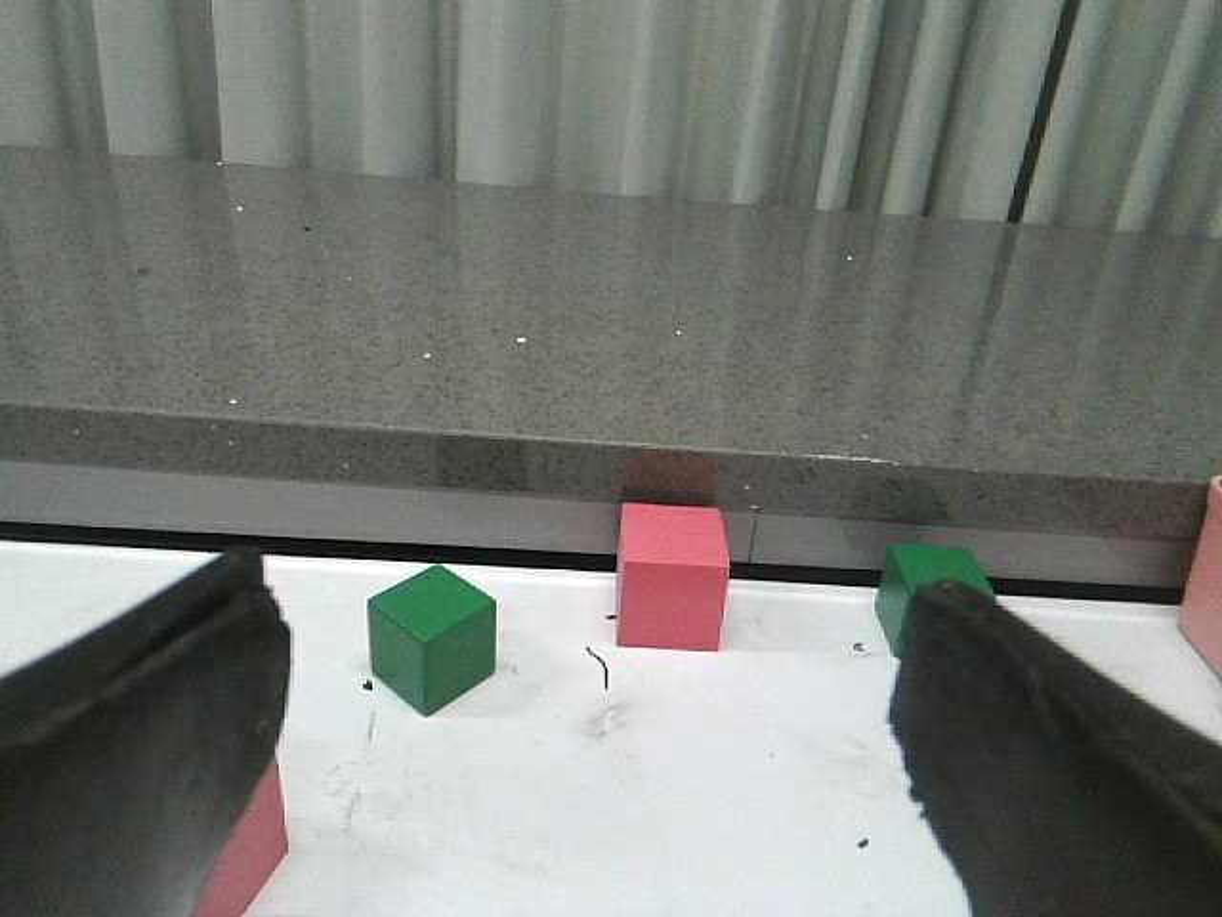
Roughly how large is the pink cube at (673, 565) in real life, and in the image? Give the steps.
Physical size ≈ 8.0 cm
Endpoints: (668, 646), (677, 507)
Apparent size = √((677 − 668)² + (646 − 507)²) = 139 px
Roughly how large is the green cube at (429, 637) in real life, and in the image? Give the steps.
Physical size ≈ 7.5 cm
Endpoints: (374, 673), (491, 598)
Apparent size = √((491 − 374)² + (673 − 598)²) = 139 px
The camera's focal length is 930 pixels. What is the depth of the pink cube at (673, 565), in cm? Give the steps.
Distance from the camera = focal length × physical size ÷ apparent size = 930 × 8.0 ÷ 139 = 53.5 cm
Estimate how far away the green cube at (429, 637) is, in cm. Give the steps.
Distance from the camera = focal length × physical size ÷ apparent size = 930 × 7.5 ÷ 139 = 50.2 cm
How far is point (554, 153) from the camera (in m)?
1.15
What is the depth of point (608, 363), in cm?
66.5
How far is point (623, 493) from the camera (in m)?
0.58
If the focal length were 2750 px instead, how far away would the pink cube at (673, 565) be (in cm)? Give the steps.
Distance from the camera = focal length × physical size ÷ apparent size = 2750 × 8.0 ÷ 139 = 158.3 cm
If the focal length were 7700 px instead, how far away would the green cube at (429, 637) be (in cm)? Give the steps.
Distance from the camera = focal length × physical size ÷ apparent size = 7700 × 7.5 ÷ 139 = 415.5 cm
